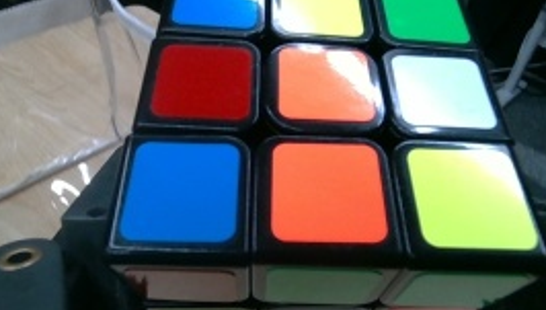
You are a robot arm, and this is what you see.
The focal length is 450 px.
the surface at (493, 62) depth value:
80.4 inches.
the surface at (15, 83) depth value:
21.2 inches.
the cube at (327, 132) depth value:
2.9 inches.
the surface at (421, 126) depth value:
3.0 inches.
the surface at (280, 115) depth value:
2.9 inches.
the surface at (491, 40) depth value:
79.4 inches.
